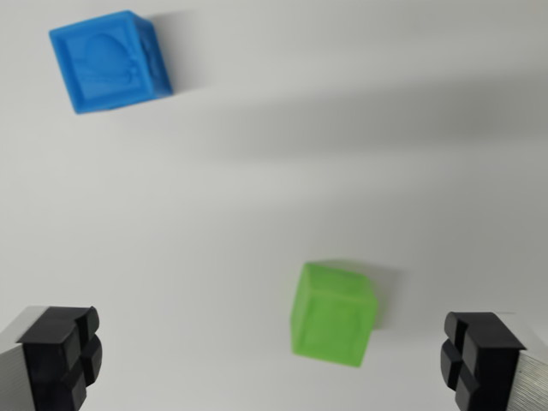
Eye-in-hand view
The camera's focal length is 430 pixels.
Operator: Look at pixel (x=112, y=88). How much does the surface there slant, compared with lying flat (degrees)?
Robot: 1°
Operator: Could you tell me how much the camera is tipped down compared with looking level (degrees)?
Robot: 77°
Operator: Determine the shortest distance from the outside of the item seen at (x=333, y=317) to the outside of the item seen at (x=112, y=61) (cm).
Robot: 16.5 cm
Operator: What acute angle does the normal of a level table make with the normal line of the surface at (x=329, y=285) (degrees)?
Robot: 90°
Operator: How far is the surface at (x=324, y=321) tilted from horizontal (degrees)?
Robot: 4°
